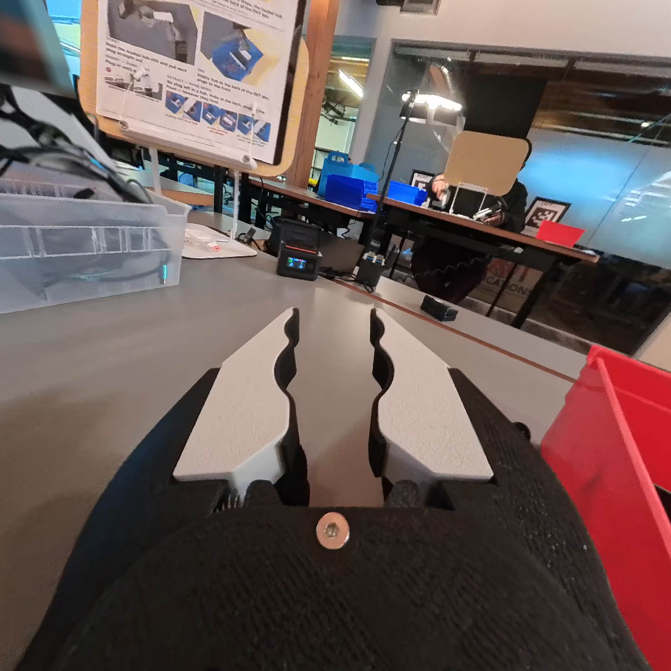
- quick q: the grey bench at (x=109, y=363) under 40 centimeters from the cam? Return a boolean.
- True
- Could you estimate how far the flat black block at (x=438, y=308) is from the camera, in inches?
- 20.2 inches
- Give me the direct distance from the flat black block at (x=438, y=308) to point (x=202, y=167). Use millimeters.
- 2602 millimeters
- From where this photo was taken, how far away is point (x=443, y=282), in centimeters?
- 202.7 centimeters
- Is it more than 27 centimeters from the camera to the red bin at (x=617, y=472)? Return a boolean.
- False
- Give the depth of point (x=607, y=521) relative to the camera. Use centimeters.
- 11.8 centimeters
